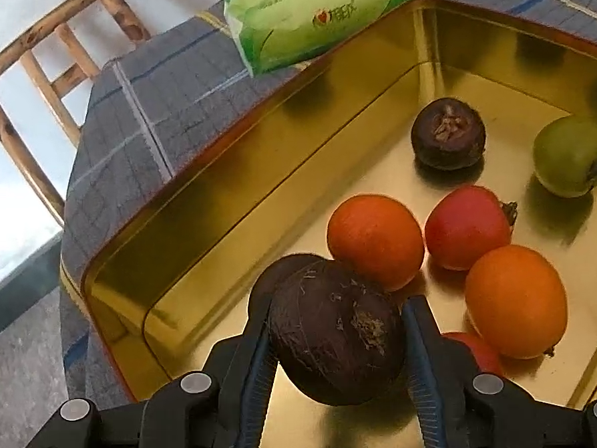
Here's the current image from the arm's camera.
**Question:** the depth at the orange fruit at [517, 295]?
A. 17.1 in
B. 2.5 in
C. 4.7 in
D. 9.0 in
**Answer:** C.

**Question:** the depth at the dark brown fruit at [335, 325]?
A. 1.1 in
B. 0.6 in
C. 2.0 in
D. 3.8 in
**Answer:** D.

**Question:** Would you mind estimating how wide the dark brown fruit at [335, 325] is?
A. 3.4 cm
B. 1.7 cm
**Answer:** A.

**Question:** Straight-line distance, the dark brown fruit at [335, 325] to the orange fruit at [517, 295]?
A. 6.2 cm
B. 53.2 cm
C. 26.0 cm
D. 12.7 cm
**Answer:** A.

